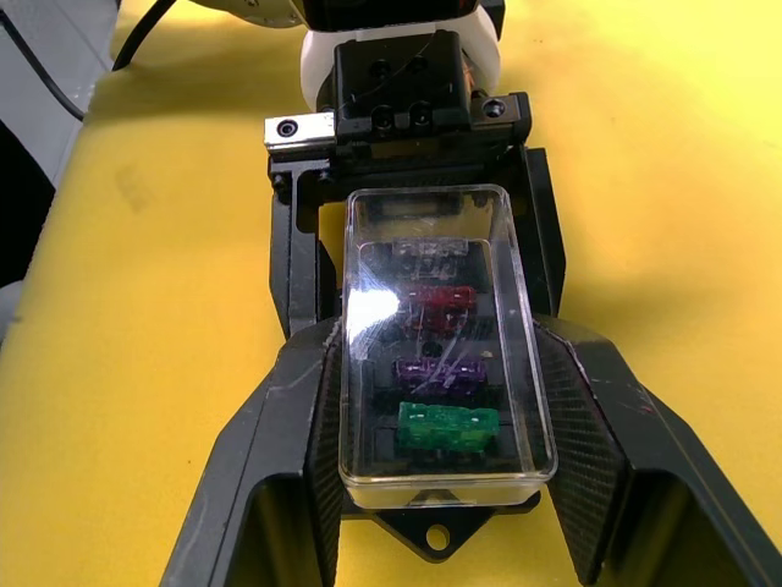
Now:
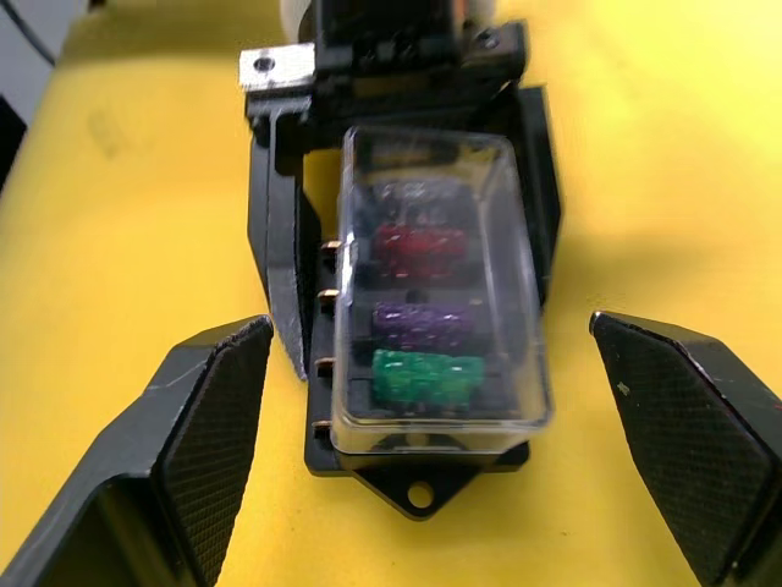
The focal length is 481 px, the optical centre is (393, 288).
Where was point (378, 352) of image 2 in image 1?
[402, 404]
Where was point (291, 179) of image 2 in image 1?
[312, 234]
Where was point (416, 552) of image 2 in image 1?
out of view
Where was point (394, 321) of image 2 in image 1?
[414, 373]
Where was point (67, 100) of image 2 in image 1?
[96, 157]
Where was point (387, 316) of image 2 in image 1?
[408, 368]
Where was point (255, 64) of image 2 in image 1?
[279, 128]
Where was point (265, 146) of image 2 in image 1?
[287, 202]
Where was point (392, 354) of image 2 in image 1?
[415, 406]
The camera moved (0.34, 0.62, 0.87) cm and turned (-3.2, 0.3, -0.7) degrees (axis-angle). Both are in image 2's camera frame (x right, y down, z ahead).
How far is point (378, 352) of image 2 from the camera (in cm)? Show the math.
Same point in image 1: (402, 404)
Lens distortion: small
With the camera's turn undone = (402, 404) rotated by (3.2, -0.3, 0.7) degrees = (398, 376)
Parallax in y = 376 - 352 = 24 px
Pixels from centre = 376 - 288 = 88 px
Depth = (focal length × move down - pixels from centre × move ahead) / parallax = (481 × 0.62 - 88 × 0.87) / 24 = (298.22 - 76.56) / 24 = 221.66 / 24 = 9.2 cm
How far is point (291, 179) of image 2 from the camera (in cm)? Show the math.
Same point in image 1: (312, 234)
Lens distortion: small
With the camera's turn undone = (312, 234) rotated by (3.2, -0.3, 0.7) degrees = (310, 206)
Parallax in y = 206 - 179 = 27 px
Pixels from centre = 206 - 288 = -82 px
Depth = (focal length × move down - pixels from centre × move ahead) / parallax = (481 × 0.62 - (-82) × 0.87) / 27 = (298.22 - (-71.34)) / 27 = 369.56 / 27 = 13.7 cm
